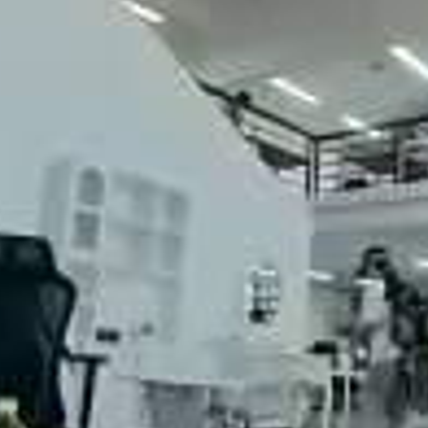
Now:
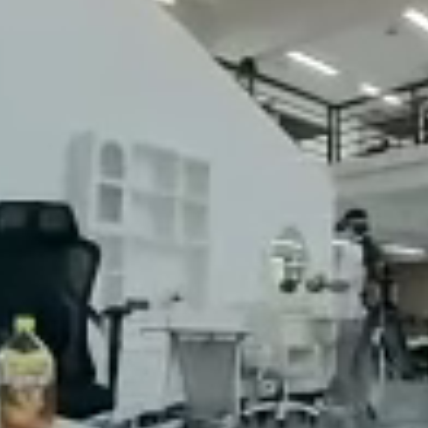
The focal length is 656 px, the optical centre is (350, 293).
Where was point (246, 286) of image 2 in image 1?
[218, 320]
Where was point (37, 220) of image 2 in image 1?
[13, 254]
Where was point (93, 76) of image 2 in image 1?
[78, 99]
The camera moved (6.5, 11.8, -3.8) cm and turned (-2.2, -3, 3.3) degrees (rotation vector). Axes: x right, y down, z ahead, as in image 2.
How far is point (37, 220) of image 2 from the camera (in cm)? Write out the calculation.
Match in image 1: (13, 254)
Lens distortion: too large to triangulate
Depth ≈ 243.9 cm
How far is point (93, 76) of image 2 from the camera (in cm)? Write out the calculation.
Match in image 1: (78, 99)
Lens distortion: too large to triangulate
Depth ≈ 398.6 cm
